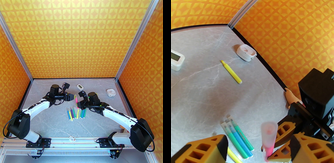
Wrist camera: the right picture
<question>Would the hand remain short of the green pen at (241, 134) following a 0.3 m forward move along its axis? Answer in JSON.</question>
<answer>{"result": false}</answer>
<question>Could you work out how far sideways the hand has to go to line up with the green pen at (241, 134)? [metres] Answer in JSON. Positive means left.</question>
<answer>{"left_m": 0.035}</answer>
